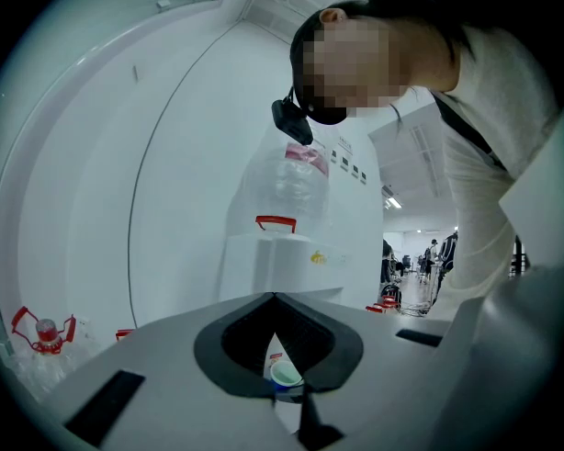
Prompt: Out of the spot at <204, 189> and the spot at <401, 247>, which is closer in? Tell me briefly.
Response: The closer one is the spot at <204, 189>.

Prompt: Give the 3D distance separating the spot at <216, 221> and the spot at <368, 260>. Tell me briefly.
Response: It comes to 1150 mm.

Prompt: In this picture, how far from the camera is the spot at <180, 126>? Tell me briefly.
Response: It's roughly 392 mm from the lens.

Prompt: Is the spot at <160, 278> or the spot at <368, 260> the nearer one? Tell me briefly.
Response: The spot at <160, 278>, it seems.

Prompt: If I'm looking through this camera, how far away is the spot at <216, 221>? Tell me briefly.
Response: It's 460 mm away.

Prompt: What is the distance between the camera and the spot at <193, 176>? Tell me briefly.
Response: It's 424 mm away.

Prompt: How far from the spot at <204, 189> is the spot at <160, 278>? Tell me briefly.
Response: Best guess: 340 mm.

